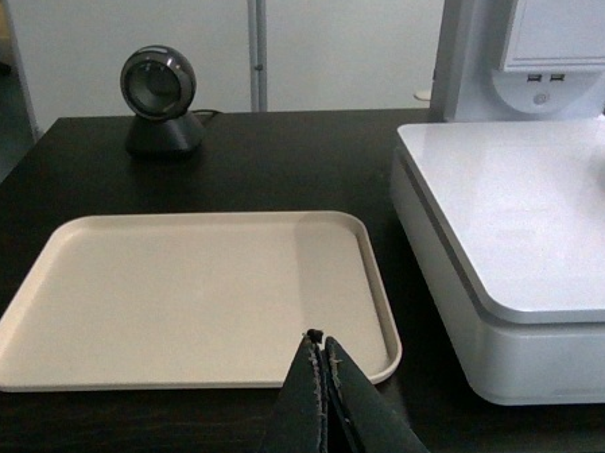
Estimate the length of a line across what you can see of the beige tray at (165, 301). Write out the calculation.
Physical size ≈ 30.5 cm
Endpoints: (10, 304), (384, 297)
Apparent size = √((384 − 10)² + (304 − 297)²) = 374 px
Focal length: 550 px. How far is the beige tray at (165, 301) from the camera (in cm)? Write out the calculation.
Distance from the camera = focal length × physical size / apparent size = 550 × 30.5 / 374 = 44.9 cm
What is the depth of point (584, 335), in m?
0.313
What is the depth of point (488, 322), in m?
0.322
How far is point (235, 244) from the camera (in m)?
0.524
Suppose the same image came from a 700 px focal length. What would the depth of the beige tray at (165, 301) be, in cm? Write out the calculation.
Distance from the camera = focal length × physical size / apparent size = 700 × 30.5 / 374 = 57.1 cm
